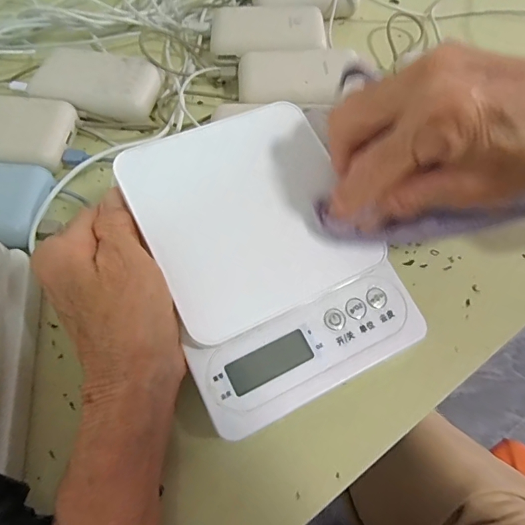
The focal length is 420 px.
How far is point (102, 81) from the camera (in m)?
0.340
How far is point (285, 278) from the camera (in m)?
0.229
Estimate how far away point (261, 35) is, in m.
0.373
